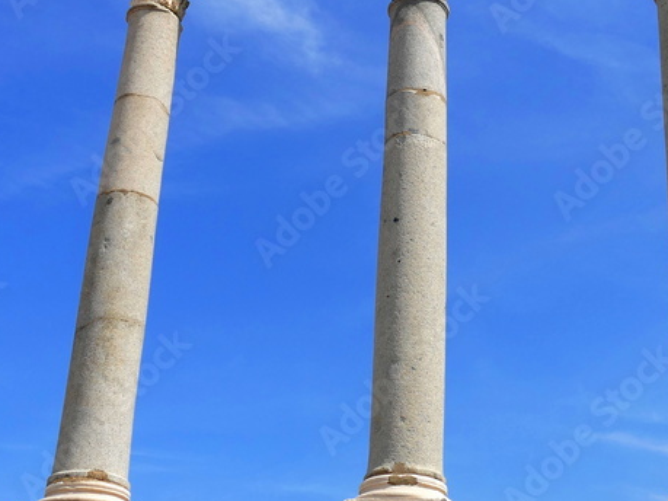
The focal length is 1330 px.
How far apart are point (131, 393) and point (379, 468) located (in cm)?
377

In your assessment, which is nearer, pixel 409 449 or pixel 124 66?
pixel 409 449

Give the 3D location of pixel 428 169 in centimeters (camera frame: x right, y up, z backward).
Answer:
(136, 116, -1901)

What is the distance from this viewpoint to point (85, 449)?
708 inches

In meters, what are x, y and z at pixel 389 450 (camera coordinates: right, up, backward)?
(0.71, -2.54, -17.09)

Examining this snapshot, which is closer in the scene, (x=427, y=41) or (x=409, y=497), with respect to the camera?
(x=409, y=497)

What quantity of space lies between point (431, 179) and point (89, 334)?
520cm

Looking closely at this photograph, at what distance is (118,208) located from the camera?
64.8 ft

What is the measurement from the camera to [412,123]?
19.4 meters

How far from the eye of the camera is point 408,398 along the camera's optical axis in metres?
17.3

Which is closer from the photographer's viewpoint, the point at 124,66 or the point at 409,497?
the point at 409,497

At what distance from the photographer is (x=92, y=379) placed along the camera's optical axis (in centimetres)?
1841

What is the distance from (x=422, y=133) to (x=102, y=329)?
5.27 m

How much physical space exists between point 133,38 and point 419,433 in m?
8.37

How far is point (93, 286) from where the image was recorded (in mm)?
19187

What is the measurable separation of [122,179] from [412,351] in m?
5.33

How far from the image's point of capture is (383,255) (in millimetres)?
18562

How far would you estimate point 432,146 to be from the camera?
63.1 ft

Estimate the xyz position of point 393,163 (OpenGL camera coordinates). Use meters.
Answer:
(0.86, 1.26, -19.21)

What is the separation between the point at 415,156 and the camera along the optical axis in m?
19.1

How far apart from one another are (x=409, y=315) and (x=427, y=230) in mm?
1364
